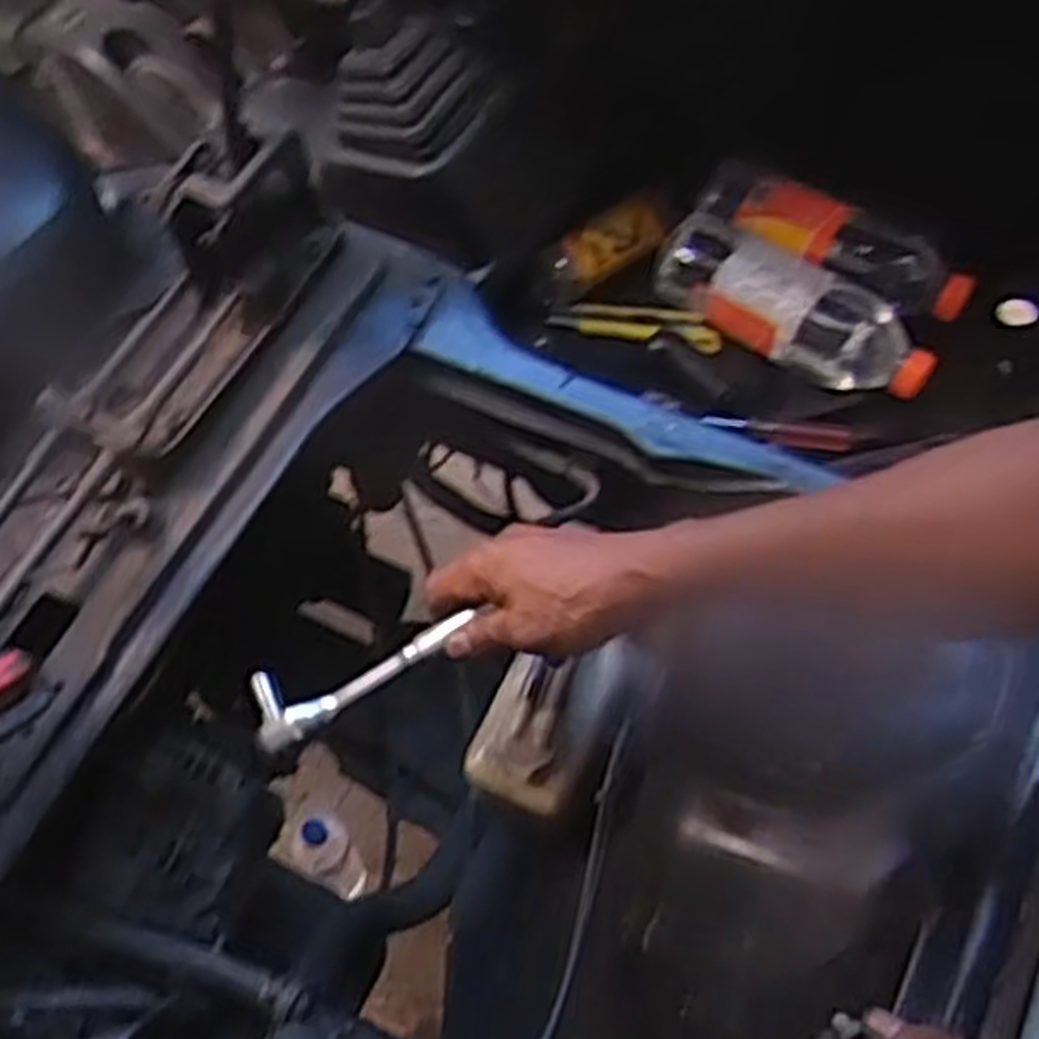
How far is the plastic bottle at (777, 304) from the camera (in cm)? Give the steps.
Opposite edges: (663, 249), (928, 380)
True span ≈ 26.0 cm
Span in pixels = √((928 - 663)² + (380 - 249)²) = 296 px
Focal length ≈ 1120 px
Depth = focal length · true span / span in pixels = 1120 · 26.0 / 296 = 98.4 cm
